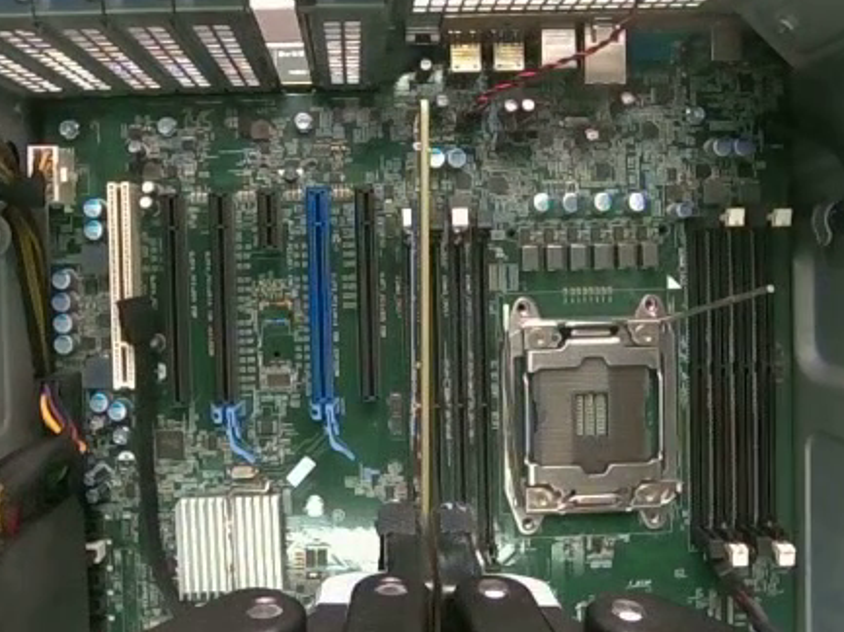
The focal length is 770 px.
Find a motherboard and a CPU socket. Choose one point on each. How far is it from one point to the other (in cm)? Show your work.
Motherboard: pixel (614, 439), depth ≈ 33.8 cm
CPU socket: pixel (587, 381), depth ≈ 33.7 cm
Offset in the image plane ≈ 2.9 cm
Depth offset = 33.8 - 33.7 = 0.1 cm
Distance = √(offset in the image plane² + depth offset²) = √(2.9² + 0.1²) = 2.9 cm
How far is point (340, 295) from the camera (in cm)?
33.6
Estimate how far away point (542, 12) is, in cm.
30.0
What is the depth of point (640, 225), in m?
0.339
